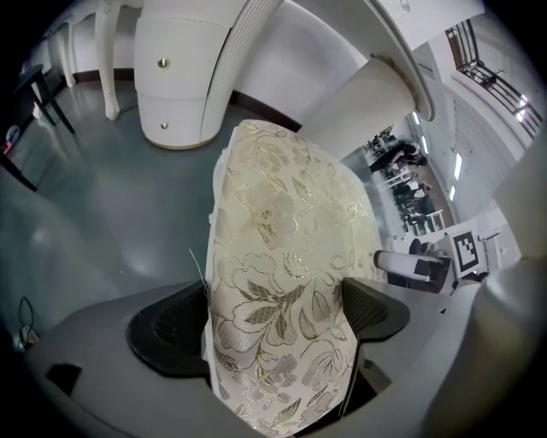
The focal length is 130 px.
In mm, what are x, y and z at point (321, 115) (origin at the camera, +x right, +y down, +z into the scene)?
(211, -483, 497)

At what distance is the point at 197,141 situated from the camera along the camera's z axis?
1.317 ft

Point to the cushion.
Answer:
(281, 256)

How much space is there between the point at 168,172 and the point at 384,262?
1.795ft

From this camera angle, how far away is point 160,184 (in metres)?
0.301

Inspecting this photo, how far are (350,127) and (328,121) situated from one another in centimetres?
10.5

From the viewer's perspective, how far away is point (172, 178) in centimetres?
32.6

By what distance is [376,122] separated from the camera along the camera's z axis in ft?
1.333

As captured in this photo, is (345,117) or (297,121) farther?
(297,121)

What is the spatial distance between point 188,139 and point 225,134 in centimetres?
20.2

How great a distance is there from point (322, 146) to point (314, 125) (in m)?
0.113

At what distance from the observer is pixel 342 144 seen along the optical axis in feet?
1.811

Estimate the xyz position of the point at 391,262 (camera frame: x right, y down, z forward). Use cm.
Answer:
(13.5, 5.3, 11.9)

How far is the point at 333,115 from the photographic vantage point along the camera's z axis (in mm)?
463

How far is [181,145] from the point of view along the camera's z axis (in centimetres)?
36.7

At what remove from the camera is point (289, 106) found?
69.3cm
